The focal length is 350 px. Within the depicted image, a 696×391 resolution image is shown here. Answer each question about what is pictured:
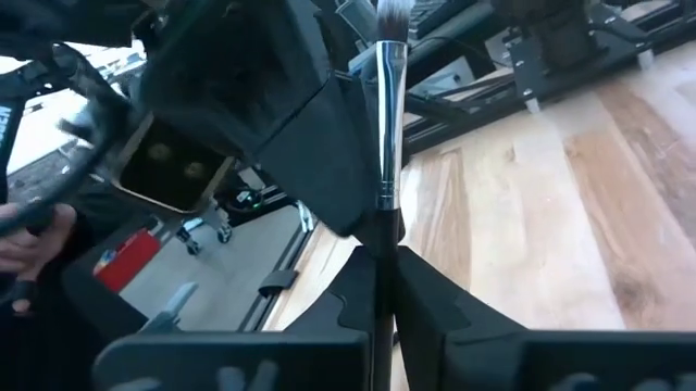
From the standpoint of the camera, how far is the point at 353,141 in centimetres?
9.3

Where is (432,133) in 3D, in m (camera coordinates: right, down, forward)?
(0.115, -0.089, 0.488)

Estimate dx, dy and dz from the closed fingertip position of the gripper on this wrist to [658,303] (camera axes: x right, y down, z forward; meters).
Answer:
(0.155, 0.038, 0.078)

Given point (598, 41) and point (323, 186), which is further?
point (598, 41)

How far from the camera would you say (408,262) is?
92 mm

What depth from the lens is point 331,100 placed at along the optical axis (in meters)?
0.094

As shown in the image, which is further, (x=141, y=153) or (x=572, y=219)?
(x=572, y=219)

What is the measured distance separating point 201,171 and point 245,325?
0.981ft

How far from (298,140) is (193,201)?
91mm

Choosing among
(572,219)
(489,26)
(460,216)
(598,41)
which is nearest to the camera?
(572,219)

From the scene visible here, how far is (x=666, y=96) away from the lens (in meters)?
0.306

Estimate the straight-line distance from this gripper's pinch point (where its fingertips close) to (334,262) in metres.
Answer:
0.303

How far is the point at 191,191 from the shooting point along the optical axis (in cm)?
16.2

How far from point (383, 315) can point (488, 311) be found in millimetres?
32

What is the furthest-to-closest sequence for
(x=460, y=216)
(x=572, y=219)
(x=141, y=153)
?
(x=460, y=216) > (x=572, y=219) > (x=141, y=153)

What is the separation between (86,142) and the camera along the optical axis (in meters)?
0.143

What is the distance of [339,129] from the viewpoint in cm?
9.2

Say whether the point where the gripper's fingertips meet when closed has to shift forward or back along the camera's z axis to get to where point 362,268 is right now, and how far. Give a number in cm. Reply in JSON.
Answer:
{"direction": "back", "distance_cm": 2.2}

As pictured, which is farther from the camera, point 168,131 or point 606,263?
point 606,263

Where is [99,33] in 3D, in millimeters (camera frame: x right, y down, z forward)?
(-78, -52, 110)

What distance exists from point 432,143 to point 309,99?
42.1 cm

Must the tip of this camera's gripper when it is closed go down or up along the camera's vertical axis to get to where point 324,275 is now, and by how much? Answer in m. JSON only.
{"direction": "down", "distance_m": 0.069}

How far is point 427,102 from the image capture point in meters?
0.476

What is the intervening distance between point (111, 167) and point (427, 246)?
0.263 metres

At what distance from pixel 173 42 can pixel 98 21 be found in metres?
0.030

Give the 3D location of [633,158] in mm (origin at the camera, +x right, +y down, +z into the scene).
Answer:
(222, -31, 273)

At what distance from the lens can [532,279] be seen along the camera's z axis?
9.53 inches
